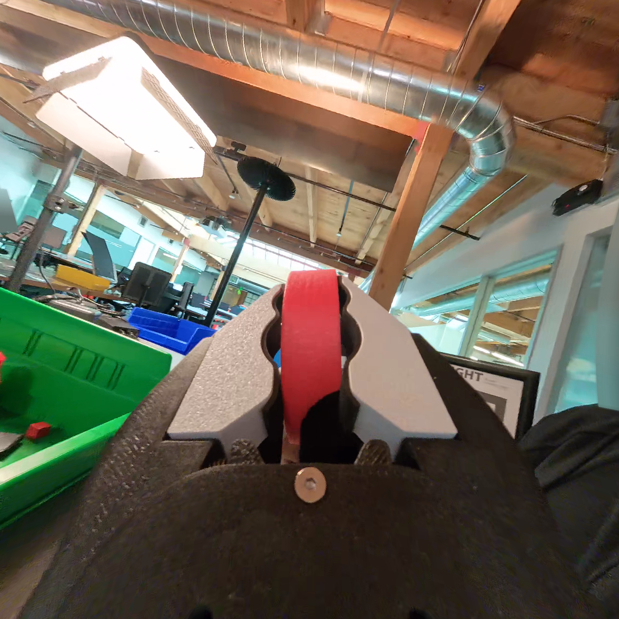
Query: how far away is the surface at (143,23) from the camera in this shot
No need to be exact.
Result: 70in
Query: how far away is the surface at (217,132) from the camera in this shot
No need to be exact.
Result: 94in
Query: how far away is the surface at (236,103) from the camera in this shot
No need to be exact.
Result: 93in
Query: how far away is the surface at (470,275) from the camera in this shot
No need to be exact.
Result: 129in
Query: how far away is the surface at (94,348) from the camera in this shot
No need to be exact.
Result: 10in
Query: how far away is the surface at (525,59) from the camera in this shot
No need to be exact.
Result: 72in
